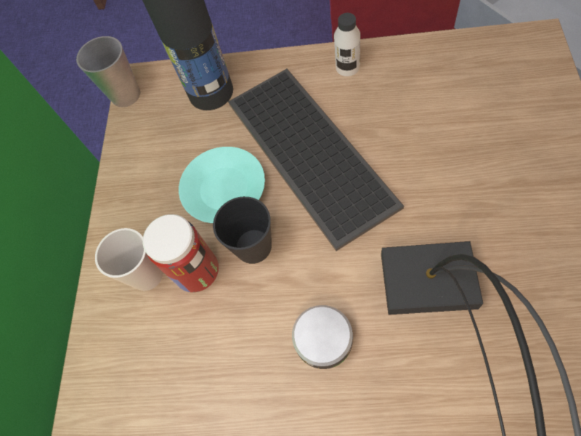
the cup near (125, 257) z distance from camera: 76.3 centimeters
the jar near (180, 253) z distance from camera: 64.4 centimeters
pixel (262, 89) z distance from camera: 90.8 centimeters
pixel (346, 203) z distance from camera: 78.2 centimeters
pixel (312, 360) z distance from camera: 66.5 centimeters
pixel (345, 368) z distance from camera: 68.9 centimeters
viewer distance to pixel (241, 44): 216.6 centimeters
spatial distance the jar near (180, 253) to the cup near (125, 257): 16.5 centimeters
